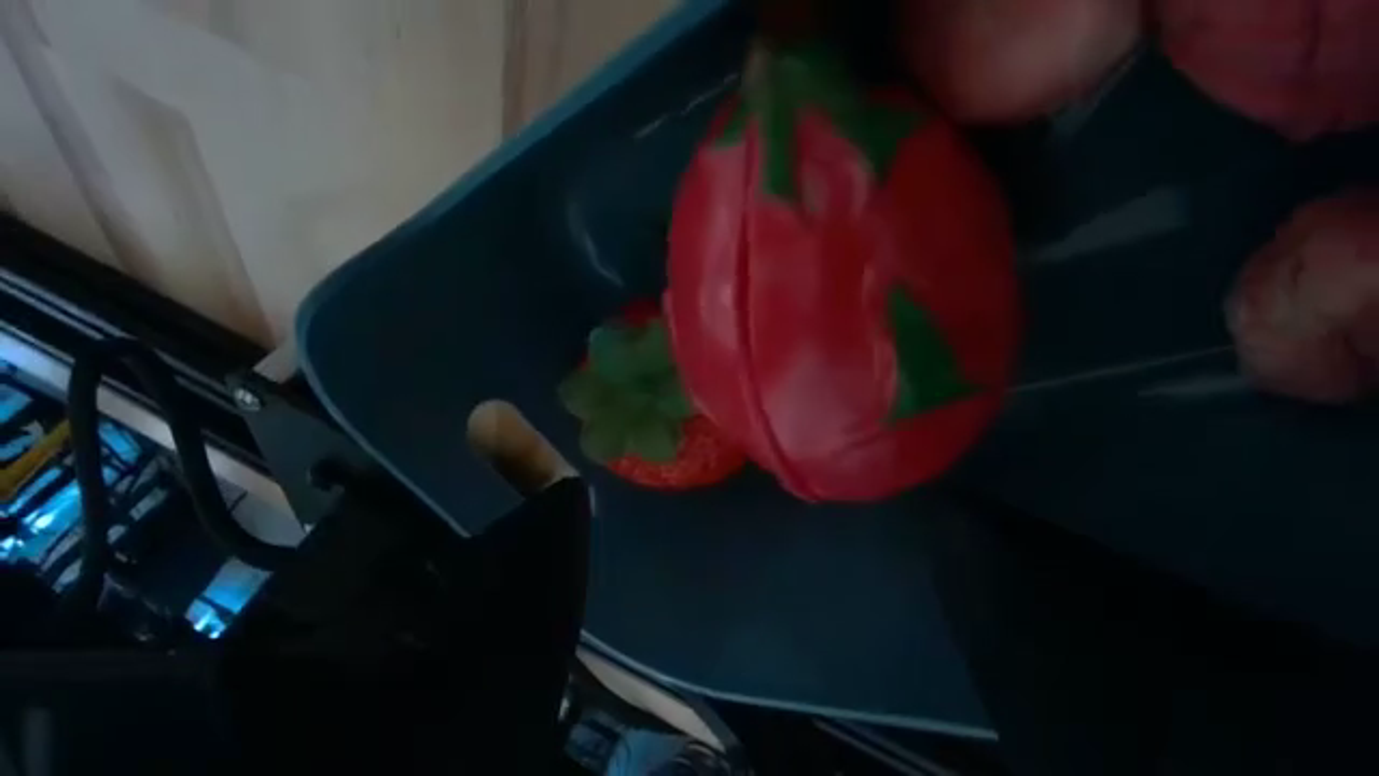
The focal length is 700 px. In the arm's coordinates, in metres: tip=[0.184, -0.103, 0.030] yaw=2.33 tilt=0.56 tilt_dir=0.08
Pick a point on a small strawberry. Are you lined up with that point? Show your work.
Small strawberry: at (647, 421)
Going straight down, the gripper lands at: (827, 346)
Gap right in the picture ≈ -0.023 m
Gap up in the picture ≈ 0.003 m
Picture right, in the arm's axes = (cos(yaw), sin(yaw)) = (cos(2.33), sin(2.33)) = (-0.688, 0.725)
Picture up, in the arm's axes = (-sin(yaw), cos(yaw)) = (-0.725, -0.688)
Move = gap right × picture right + gap up × picture up = -0.023 × (-0.688, 0.725) + 0.003 × (-0.725, -0.688) = (0.014, -0.019) m
New position = tip + move = (0.184, -0.103) + (0.014, -0.019) = (0.198, -0.122) m
Distance to move = √(0.014² + (-0.019)²) = 0.024 m
Lined up (within 0.02 m)? 0.024 ≥ 0.02, so no
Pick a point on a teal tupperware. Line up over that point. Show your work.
Teal tupperware: at (429, 281)
Going straight down, the gripper lands at: (827, 346)
Gap right in the picture ≈ -0.066 m
Gap up in the picture ≈ 0.020 m
Picture right, in the arm's axes = (cos(yaw), sin(yaw)) = (cos(2.33), sin(2.33)) = (-0.688, 0.725)
Picture up, in the arm's axes = (-sin(yaw), cos(yaw)) = (-0.725, -0.688)
Move = gap right × picture right + gap up × picture up = -0.066 × (-0.688, 0.725) + 0.020 × (-0.725, -0.688) = (0.031, -0.062) m
New position = tip + move = (0.184, -0.103) + (0.031, -0.062) = (0.215, -0.165) m
Distance to move = √(0.031² + (-0.062)²) = 0.069 m
Already lined up (within 0.02 m)? 0.069 ≥ 0.02, so no
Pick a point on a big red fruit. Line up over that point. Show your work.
Big red fruit: at (841, 281)
Going straight down, the gripper lands at: (827, 346)
Gap right in the picture ≈ 0.006 m
Gap up in the picture ≈ 0.045 m
Picture right, in the arm's axes = (cos(yaw), sin(yaw)) = (cos(2.33), sin(2.33)) = (-0.688, 0.725)
Picture up, in the arm's axes = (-sin(yaw), cos(yaw)) = (-0.725, -0.688)
Move = gap right × picture right + gap up × picture up = 0.006 × (-0.688, 0.725) + 0.045 × (-0.725, -0.688) = (-0.037, -0.027) m
New position = tip + move = (0.184, -0.103) + (-0.037, -0.027) = (0.147, -0.130) m
Distance to move = √((-0.037)² + (-0.027)²) = 0.046 m
Already lined up (within 0.02 m)? 0.046 ≥ 0.02, so no
